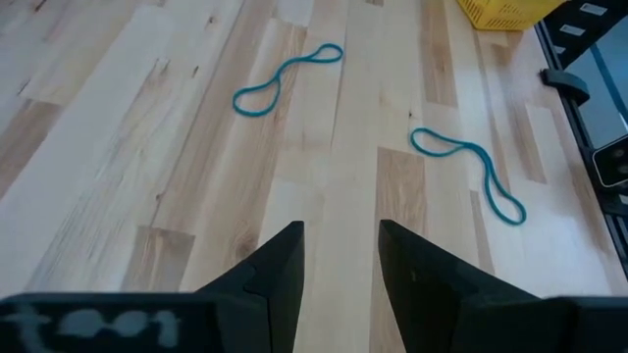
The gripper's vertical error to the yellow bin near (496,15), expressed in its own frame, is 11.6 centimeters up.
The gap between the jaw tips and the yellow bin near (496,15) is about 43.2 centimeters.
